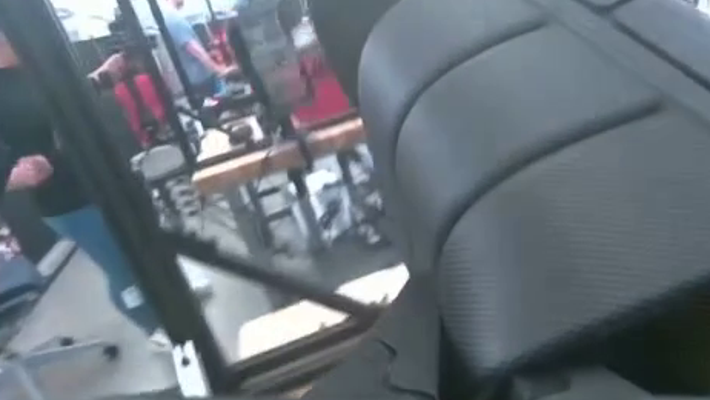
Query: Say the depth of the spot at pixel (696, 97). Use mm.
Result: Roughly 81 mm from the viewpoint.
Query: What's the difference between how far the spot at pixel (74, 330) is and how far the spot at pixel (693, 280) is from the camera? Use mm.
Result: 2762 mm, approximately.
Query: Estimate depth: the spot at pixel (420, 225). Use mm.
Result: 99 mm, roughly.
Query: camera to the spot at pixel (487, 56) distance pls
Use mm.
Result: About 101 mm.
